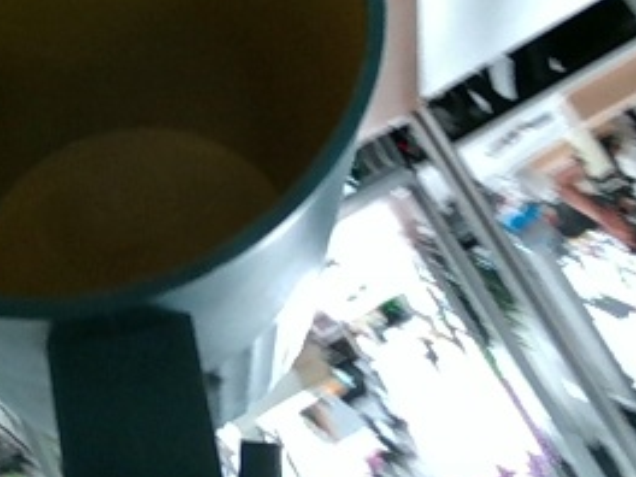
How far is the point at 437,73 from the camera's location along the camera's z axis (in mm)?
1607

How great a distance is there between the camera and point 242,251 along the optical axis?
0.101 metres

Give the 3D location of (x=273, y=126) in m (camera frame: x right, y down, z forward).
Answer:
(-0.009, -0.022, 0.182)

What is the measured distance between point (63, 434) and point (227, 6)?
0.283ft

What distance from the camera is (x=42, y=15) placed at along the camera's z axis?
0.524 feet

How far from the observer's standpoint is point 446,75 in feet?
5.459

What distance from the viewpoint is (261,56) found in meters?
0.169

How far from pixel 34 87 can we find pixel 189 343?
8.9cm

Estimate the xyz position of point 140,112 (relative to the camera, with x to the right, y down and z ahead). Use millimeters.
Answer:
(-37, -27, 193)

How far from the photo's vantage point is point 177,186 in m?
0.195

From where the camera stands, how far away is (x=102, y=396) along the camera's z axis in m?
0.104

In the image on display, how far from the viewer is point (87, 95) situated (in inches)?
7.27

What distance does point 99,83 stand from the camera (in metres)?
0.183

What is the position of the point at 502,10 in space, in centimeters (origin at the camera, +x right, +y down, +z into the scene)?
(28.8, -36.0, 147.7)
